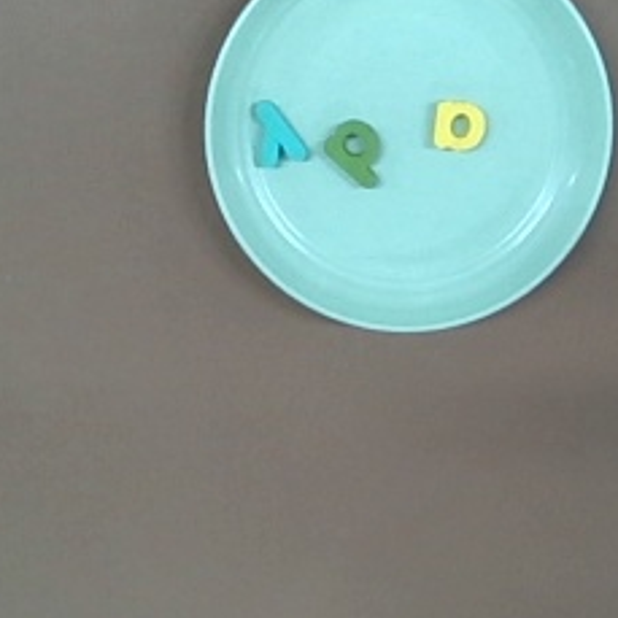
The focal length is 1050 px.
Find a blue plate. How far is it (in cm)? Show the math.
Location: (398, 25)
Edges: (206, 128), (611, 128)
Span in the image = 611 − 206 = 405 px
Real span ≈ 19.8 cm
Depth = focal length × real span ÷ span in the image = 1050 × 19.8 ÷ 405 = 51.3 cm
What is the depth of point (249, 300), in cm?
55.3
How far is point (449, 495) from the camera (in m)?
0.588
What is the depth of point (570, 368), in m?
0.570
